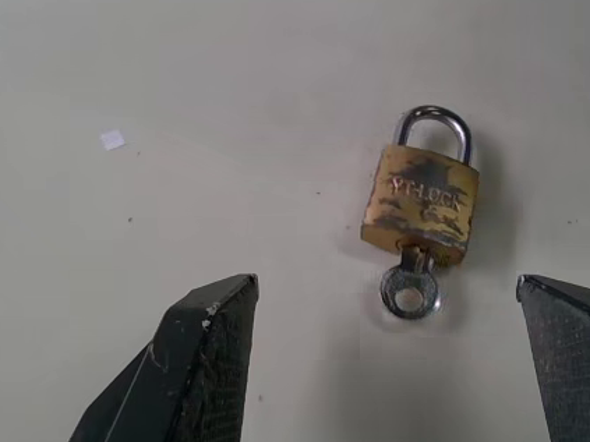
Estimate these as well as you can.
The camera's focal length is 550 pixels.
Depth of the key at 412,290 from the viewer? It's about 11.8 centimeters away.
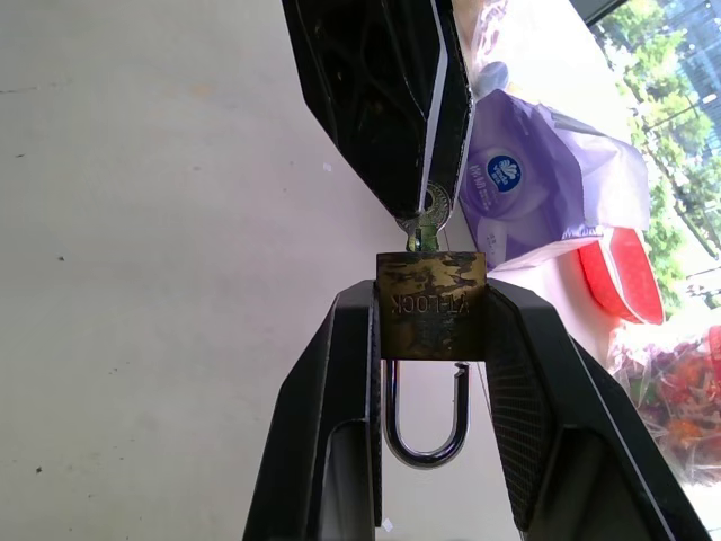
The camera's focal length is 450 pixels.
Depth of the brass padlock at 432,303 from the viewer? It's about 9.5 centimeters away.
